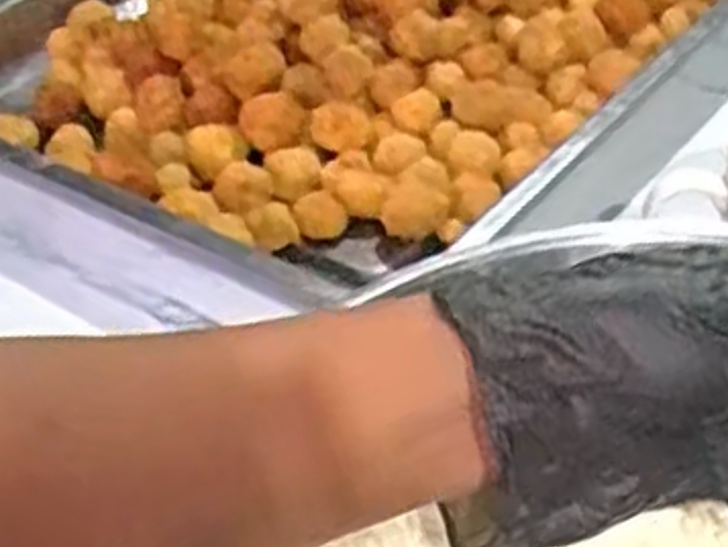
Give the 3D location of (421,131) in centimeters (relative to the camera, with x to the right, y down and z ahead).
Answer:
(3.1, -7.7, 69.1)

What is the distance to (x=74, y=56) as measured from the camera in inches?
31.36

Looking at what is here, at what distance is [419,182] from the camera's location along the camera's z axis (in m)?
0.65

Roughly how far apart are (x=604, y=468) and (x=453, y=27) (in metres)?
0.44

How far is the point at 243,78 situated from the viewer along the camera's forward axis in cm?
70.6

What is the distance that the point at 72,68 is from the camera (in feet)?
2.62

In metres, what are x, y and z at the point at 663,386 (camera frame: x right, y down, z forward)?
(0.079, 0.030, 0.328)

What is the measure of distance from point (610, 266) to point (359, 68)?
1.245ft

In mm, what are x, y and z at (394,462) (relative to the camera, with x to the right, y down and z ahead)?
(8, 48, 317)

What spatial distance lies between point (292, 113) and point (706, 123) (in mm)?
242

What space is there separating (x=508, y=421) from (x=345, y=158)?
0.38m

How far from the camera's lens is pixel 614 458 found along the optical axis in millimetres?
331

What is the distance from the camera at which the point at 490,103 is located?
708 millimetres

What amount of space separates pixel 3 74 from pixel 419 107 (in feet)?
0.93

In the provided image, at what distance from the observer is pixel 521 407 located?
0.32 meters

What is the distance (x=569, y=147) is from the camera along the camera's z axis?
629 millimetres

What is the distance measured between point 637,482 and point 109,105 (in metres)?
0.51

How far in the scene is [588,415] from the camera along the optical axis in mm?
326
